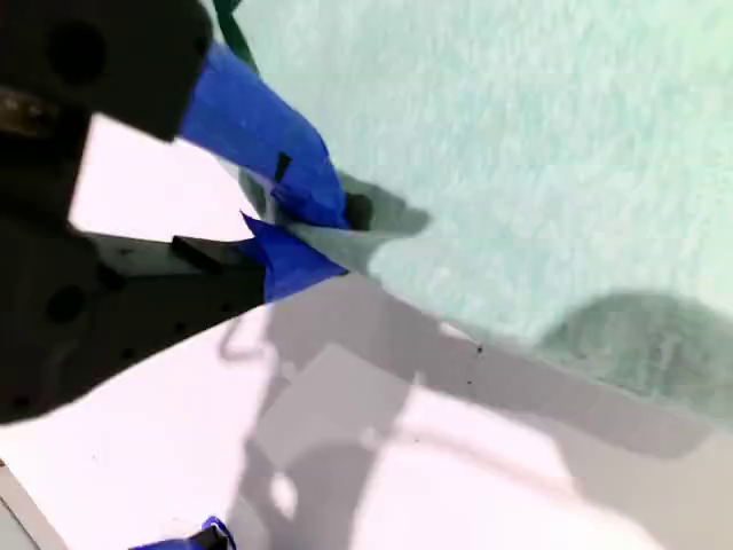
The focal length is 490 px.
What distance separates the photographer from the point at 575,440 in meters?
0.106

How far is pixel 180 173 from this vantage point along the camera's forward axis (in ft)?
0.592

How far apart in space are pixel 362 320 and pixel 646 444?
0.073 metres

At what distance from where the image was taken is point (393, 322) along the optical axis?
132 millimetres

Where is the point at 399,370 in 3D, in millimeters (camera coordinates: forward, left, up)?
(130, -2, -31)

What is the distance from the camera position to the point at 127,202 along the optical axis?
19.8cm

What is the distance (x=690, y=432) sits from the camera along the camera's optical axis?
0.095 m

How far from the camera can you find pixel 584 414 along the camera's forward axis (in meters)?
0.105

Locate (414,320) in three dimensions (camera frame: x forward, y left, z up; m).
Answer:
(0.128, -0.006, -0.016)

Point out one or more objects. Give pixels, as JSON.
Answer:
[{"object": "tshirt", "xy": [517, 138]}]

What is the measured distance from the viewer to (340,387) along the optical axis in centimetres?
14.1

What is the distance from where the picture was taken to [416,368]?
0.128 metres
